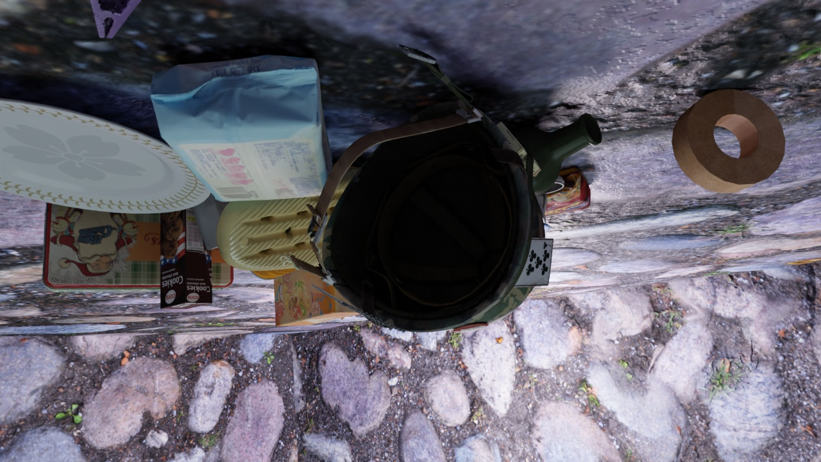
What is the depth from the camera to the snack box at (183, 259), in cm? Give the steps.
Edge pixels: (184, 210), (186, 305)
Actual size across the view: about 10.6 cm
Apparent size = sqrt((186 - 184)^2 + (305 - 210)^2) = 95 px
Focal length: about 590 px
Depth = focal length * actual size / apparent size = 590 * 10.6 / 95 = 65.8 cm
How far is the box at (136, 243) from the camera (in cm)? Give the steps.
Edge pixels: (43, 261), (233, 268)
Actual size across the view: about 22.6 cm
Apparent size = sqrt((233 - 43)^2 + (268 - 261)^2) = 190 px
Depth = focal length * actual size / apparent size = 590 * 22.6 / 190 = 70.2 cm
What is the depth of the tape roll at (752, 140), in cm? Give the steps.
Edge pixels: (672, 141), (784, 141)
Actual size across the view: about 10.6 cm
Apparent size = 784 - 672 = 112 px
Depth = focal length * actual size / apparent size = 590 * 10.6 / 112 = 55.8 cm
